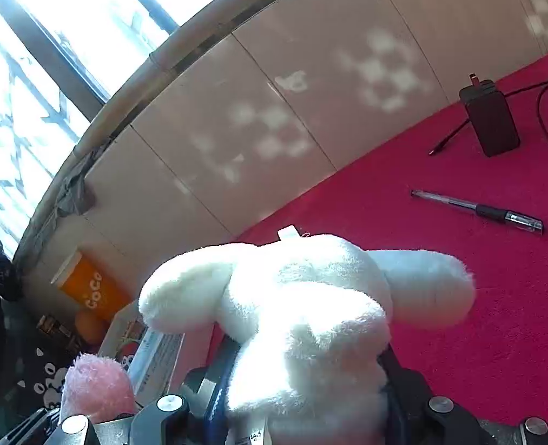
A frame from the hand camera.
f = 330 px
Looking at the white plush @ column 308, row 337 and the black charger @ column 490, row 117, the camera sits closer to the white plush.
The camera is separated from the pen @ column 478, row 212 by 0.234 metres.
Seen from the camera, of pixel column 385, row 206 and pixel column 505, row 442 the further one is pixel column 385, row 206.
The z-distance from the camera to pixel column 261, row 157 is 0.475 metres.
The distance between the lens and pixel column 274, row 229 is 0.471 metres.
